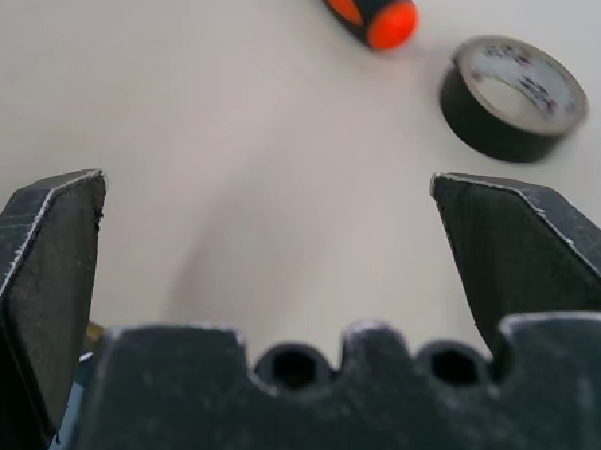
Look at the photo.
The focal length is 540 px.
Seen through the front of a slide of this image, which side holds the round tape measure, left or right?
Right.
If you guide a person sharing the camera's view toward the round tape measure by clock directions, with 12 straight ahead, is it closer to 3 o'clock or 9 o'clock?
3 o'clock.
